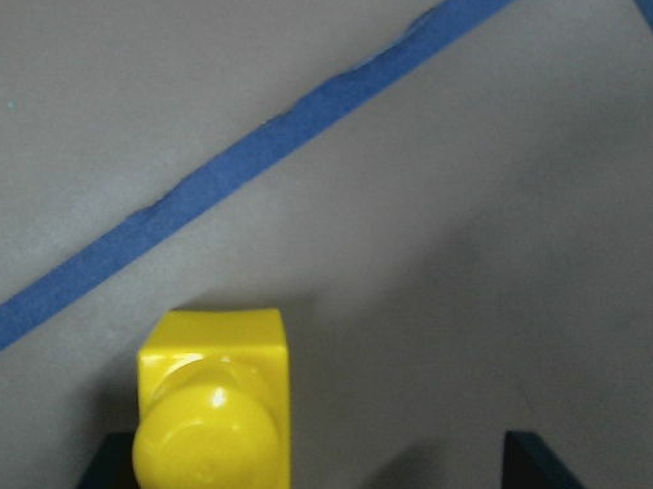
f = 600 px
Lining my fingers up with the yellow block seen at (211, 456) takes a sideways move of 0.025 meters to the left.
